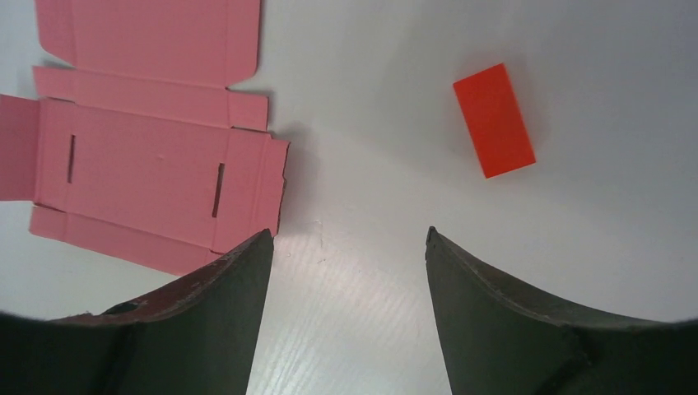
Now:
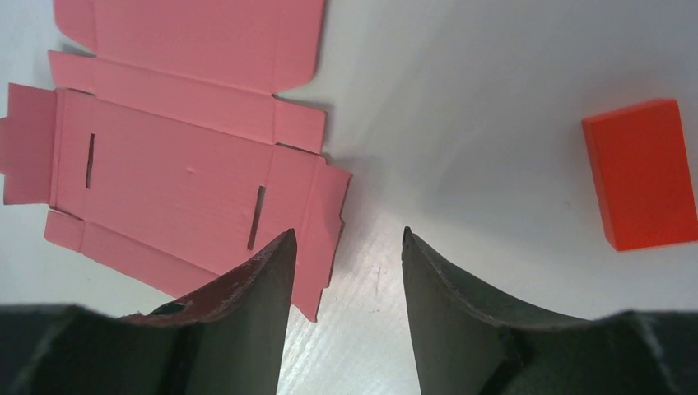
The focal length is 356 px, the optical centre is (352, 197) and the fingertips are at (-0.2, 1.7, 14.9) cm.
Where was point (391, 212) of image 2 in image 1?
[324, 170]
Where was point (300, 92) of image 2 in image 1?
[247, 83]
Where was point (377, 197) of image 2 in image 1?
[312, 159]
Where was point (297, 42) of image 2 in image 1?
[242, 45]
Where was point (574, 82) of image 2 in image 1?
[444, 58]
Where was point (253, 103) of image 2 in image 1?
[210, 96]
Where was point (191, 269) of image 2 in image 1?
[165, 242]
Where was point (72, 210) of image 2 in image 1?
[54, 204]
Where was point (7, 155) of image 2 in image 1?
out of view
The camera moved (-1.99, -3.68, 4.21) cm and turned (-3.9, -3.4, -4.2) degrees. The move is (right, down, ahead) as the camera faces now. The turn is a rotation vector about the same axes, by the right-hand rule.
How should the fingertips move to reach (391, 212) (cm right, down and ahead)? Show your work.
Match in image 1: (324, 170)
Lens distortion: small
With the camera's turn undone = (324, 170) rotated by (3.9, 3.4, 4.2) degrees = (348, 144)
Shift in y = 144 - 212 = -68 px
Pixels from centre = 144 - 197 = -53 px
Depth = (focal length × move down - pixels from centre × move ahead) / shift = (356 × (-3.68) - (-53) × 4.21) / (-68) = (-1310.08 - (-223.13)) / (-68) = -1086.95 / (-68) = 16.0 cm
Right of the camera = (x - centre x) × depth / focal length = (391 - 352) × 16.0 / 356 = 1.8 cm
Down from the camera = (y - centre y) × depth / focal length = (212 - 197) × 16.0 / 356 = 0.7 cm
From the fingertips = (right, down, depth) - fingertips = (1.8, 0.7, 16.0) - (-0.2, 1.7, 14.9) = (2.0, -1.0, 1.1) cm
Would the fingertips close on that exact spot? maybe
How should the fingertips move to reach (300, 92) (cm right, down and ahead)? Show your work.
Match in image 1: (247, 83)
Lens distortion: small
With the camera's turn undone = (247, 83) rotated by (3.9, 3.4, 4.2) degrees = (277, 51)
Shift in y = 51 - 92 = -41 px
Pixels from centre = 51 - 197 = -146 px
Depth = (focal length × move down - pixels from centre × move ahead) / shift = (356 × (-3.68) - (-146) × 4.21) / (-41) = (-1310.08 - (-614.66)) / (-41) = -695.42 / (-41) = 17.0 cm
Right of the camera = (x - centre x) × depth / focal length = (300 - 352) × 17.0 / 356 = -2.5 cm
Down from the camera = (y - centre y) × depth / focal length = (92 - 197) × 17.0 / 356 = -5.0 cm
From the fingertips = (right, down, depth) - fingertips = (-2.5, -5.0, 17.0) - (-0.2, 1.7, 14.9) = (-2.3, -6.7, 2.1) cm
Would the fingertips close on that exact spot? no
